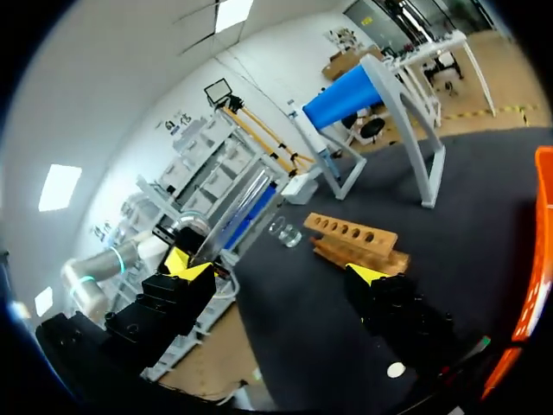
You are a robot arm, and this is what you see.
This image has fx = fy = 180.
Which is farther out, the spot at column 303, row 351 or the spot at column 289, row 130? The spot at column 289, row 130
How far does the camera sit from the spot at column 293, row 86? Approximately 2.58 meters
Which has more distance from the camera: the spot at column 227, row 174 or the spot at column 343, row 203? The spot at column 227, row 174
